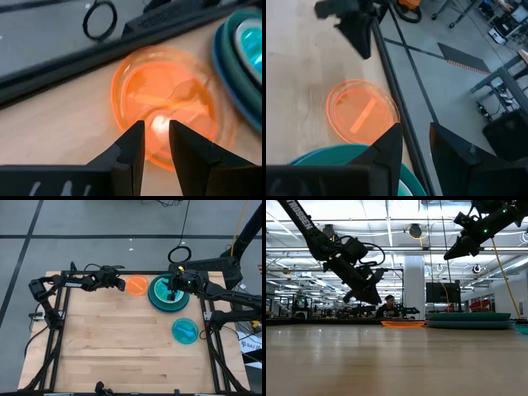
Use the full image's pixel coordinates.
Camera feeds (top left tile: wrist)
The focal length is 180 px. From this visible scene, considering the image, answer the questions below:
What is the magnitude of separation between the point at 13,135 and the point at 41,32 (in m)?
1.257

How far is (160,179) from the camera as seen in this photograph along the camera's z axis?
16.8 cm

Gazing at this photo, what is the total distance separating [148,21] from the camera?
63.0cm

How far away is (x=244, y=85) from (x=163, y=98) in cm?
10.6

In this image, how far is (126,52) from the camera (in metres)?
0.217

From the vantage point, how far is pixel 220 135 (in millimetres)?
213

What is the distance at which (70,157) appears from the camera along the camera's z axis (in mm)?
156

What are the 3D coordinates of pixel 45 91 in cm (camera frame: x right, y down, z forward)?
(-8.4, -0.6, 17.6)

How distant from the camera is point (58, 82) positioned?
0.184 meters

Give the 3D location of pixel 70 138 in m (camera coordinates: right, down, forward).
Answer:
(-0.055, 0.037, 0.163)

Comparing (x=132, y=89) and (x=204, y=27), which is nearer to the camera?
(x=132, y=89)

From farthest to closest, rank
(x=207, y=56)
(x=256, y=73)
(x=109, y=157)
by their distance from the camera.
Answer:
(x=207, y=56), (x=256, y=73), (x=109, y=157)

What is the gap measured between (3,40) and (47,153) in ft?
4.088

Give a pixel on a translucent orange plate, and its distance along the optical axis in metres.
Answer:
(165, 109), 0.208 metres

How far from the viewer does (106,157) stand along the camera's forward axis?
0.062 metres

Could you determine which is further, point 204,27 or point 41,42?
point 41,42

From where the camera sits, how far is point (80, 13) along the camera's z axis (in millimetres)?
1397

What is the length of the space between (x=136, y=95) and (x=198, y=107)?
0.278ft
